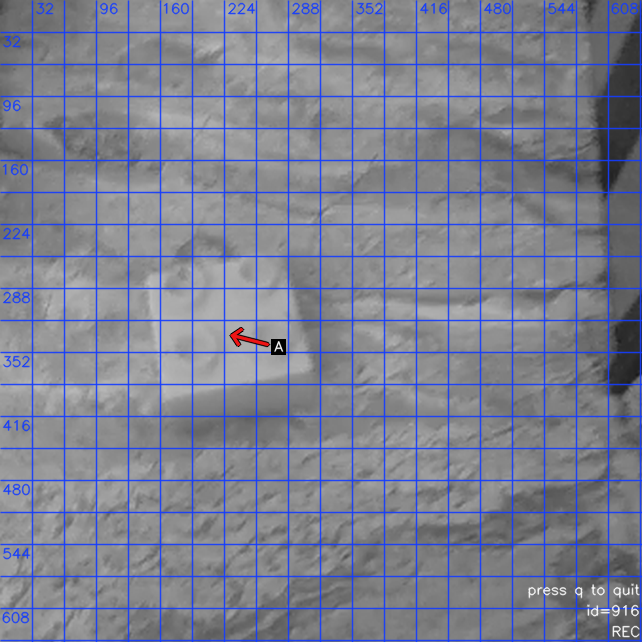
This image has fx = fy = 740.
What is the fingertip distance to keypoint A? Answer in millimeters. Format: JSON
{"estimate_mm": 72}
